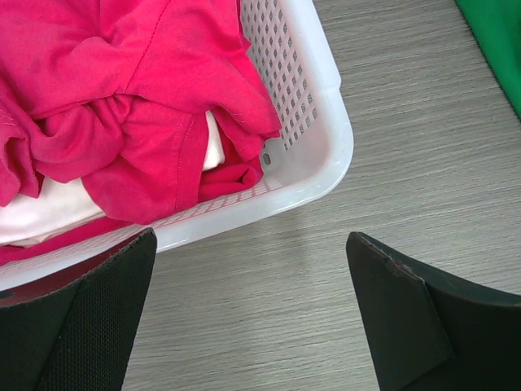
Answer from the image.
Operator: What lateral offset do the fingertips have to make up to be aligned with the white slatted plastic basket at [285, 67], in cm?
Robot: 2.0 cm right, approximately.
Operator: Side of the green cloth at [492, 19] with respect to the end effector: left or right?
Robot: Easy: right.
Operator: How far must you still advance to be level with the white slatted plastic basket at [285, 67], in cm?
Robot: Looks like 11.9 cm.
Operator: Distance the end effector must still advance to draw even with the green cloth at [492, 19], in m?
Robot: The green cloth at [492, 19] is 0.224 m ahead.
